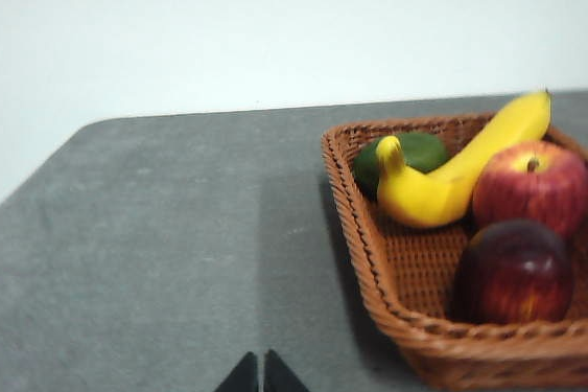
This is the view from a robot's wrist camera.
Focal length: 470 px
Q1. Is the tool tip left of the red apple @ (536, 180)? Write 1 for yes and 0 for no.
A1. 1

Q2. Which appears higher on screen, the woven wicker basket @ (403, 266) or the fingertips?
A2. the woven wicker basket @ (403, 266)

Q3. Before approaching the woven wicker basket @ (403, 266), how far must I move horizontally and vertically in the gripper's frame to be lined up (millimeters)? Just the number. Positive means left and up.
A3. -100, -57

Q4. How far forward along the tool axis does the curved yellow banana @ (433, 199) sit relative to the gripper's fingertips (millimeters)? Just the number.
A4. 224

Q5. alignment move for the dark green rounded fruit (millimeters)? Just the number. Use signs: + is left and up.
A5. -132, +12

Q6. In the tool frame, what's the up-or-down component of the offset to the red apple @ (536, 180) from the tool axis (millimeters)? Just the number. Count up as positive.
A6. +8

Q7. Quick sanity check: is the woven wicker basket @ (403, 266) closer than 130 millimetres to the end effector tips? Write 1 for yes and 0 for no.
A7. 0

